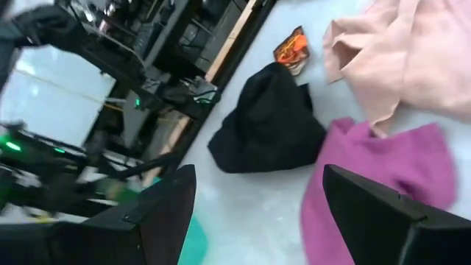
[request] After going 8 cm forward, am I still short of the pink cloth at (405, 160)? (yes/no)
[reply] yes
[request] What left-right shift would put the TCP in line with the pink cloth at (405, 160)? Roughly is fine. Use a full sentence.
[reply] Lining my fingers up with the pink cloth at (405, 160) takes a sideways move of 16 cm right.
